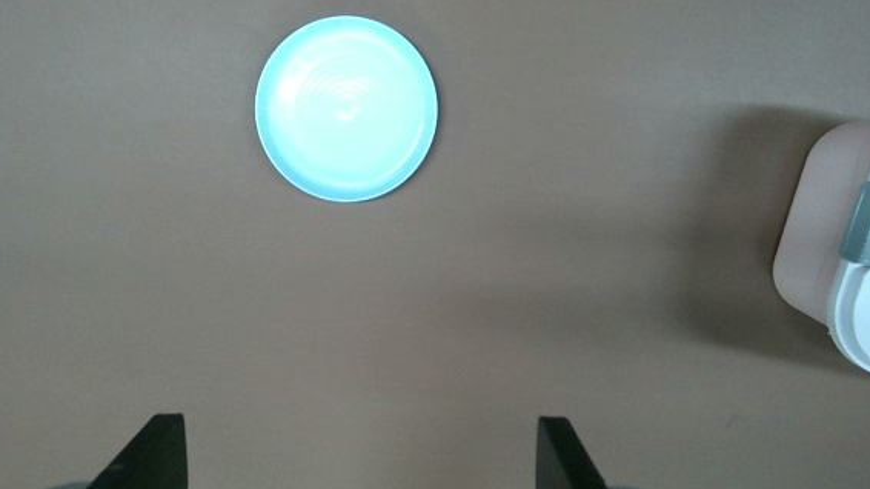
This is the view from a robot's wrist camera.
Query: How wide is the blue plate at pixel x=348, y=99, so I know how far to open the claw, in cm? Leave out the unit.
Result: 18.4
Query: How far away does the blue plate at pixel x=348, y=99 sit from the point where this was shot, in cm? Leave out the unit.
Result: 61.0
